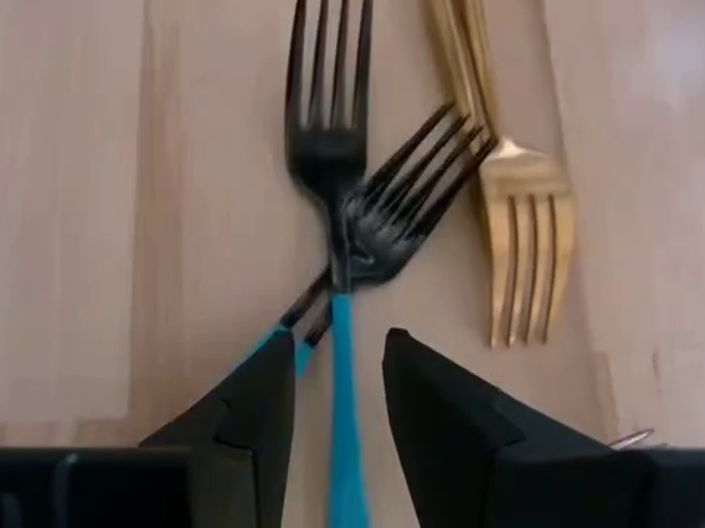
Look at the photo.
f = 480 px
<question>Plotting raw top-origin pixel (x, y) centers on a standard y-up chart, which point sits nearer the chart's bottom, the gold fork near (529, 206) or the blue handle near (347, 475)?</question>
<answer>The gold fork</answer>
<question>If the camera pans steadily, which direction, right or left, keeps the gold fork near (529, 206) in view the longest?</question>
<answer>Right</answer>
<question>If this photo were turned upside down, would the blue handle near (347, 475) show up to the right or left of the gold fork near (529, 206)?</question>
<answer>Right</answer>
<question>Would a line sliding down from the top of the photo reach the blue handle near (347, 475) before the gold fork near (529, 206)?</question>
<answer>No</answer>
